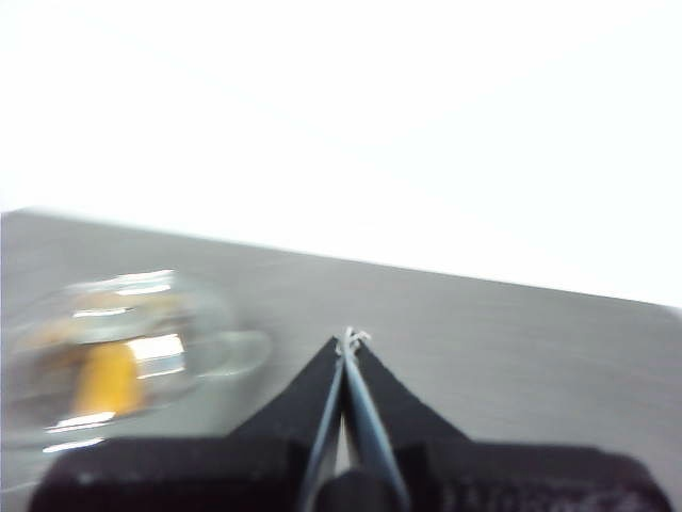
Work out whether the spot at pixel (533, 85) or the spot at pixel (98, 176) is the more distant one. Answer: The spot at pixel (98, 176), I'd say.
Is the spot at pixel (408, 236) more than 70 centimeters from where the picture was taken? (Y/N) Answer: Y
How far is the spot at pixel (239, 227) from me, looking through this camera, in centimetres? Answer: The camera is 95.5 centimeters from the spot at pixel (239, 227).
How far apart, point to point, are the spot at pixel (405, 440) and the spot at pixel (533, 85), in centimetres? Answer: About 70.5 centimeters apart.
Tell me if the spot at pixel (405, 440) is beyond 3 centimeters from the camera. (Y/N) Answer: Y
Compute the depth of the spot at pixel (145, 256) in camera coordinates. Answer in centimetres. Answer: Depth: 88.4 centimeters.
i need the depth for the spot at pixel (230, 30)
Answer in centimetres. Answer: 76.1 centimeters, roughly.
